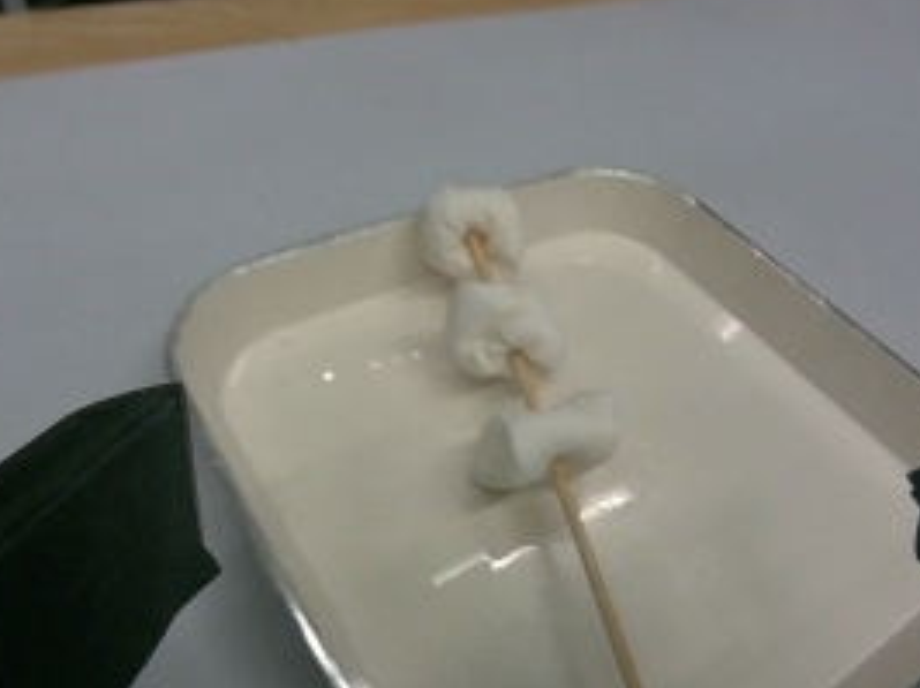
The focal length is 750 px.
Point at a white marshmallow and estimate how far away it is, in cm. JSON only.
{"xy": [572, 430], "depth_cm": 15.7}
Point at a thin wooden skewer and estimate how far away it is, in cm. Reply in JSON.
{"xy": [527, 378], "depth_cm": 18.0}
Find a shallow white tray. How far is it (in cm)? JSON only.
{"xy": [748, 509], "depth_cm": 16.8}
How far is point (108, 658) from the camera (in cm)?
7.4
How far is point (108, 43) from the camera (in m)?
0.313
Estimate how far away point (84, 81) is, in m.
0.254
